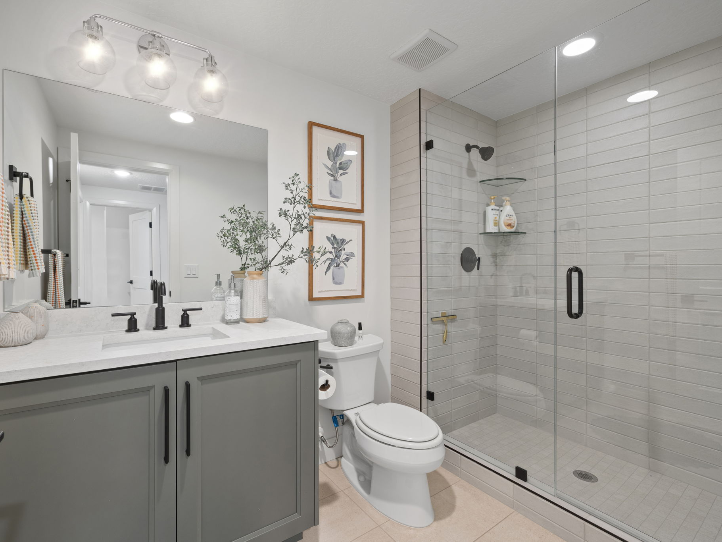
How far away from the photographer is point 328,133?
2.25 metres

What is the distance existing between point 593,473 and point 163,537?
1872 mm

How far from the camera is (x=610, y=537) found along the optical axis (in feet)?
4.85

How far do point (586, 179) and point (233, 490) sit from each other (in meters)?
2.08

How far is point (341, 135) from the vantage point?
2315mm

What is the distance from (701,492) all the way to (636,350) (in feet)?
1.91

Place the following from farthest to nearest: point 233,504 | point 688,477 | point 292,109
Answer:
point 292,109 → point 688,477 → point 233,504

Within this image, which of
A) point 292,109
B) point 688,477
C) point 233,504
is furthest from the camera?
point 292,109

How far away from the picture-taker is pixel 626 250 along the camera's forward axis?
5.43 feet

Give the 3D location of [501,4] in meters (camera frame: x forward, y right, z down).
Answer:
(1.62, 0.64, -1.22)

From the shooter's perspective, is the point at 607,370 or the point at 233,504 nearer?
the point at 233,504

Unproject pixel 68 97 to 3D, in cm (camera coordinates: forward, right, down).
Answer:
(148, -129, -76)

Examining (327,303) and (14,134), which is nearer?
(14,134)

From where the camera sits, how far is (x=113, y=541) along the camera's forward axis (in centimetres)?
107

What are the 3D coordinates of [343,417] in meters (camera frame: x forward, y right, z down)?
(2.09, -0.11, 0.88)

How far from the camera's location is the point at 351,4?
5.26 feet

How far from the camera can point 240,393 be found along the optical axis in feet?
4.28

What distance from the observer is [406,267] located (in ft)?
8.01

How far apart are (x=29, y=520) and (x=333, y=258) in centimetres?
174

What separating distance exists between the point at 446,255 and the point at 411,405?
3.43 feet

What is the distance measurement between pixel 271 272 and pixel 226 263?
0.89 ft

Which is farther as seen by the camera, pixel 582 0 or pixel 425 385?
pixel 425 385

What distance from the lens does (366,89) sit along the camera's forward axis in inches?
92.9
